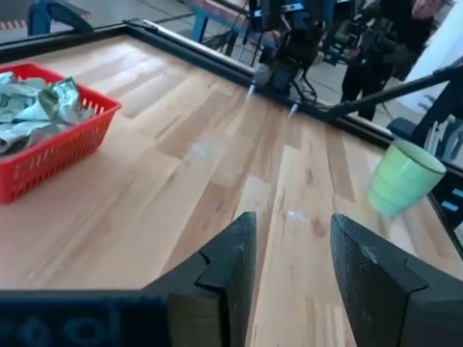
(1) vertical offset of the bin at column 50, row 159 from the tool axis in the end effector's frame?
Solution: 1.0 inches down
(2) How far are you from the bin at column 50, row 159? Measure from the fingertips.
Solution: 10.5 inches
